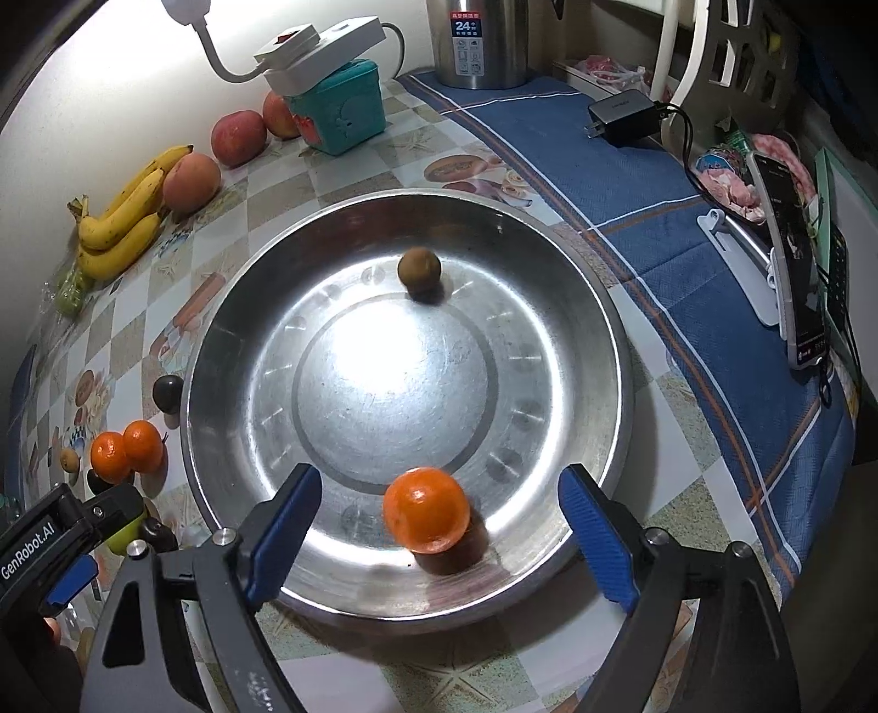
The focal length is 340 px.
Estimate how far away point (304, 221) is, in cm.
18.5
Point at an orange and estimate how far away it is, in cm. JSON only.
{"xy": [425, 503], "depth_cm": 12.2}
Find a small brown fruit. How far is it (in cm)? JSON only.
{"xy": [418, 268], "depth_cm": 17.6}
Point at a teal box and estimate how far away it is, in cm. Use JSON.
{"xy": [339, 112], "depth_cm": 22.3}
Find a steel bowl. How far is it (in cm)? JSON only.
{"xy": [498, 379], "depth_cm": 17.0}
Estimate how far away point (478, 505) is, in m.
0.149
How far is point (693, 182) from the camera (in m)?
0.218
